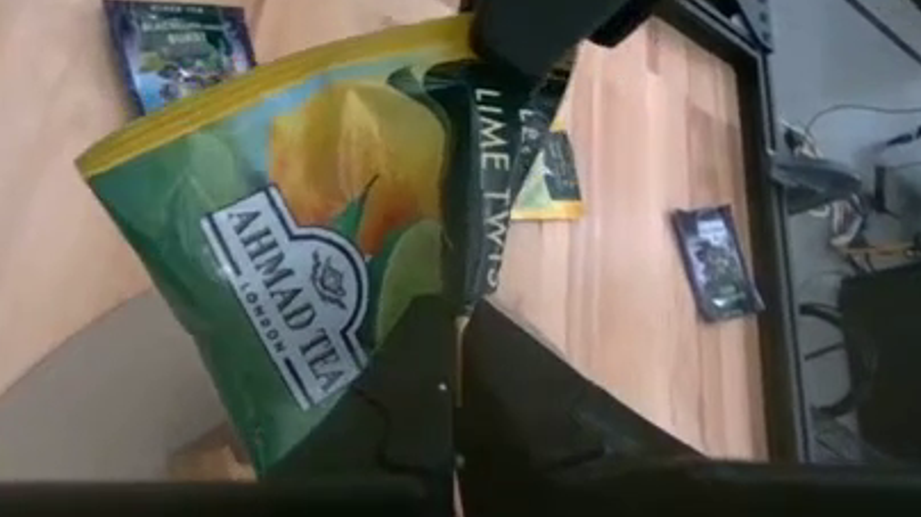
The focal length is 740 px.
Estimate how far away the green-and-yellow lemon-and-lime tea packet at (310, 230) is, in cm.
11.1
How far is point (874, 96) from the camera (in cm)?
285.7
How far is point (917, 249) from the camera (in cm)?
245.2
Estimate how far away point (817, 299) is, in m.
2.157
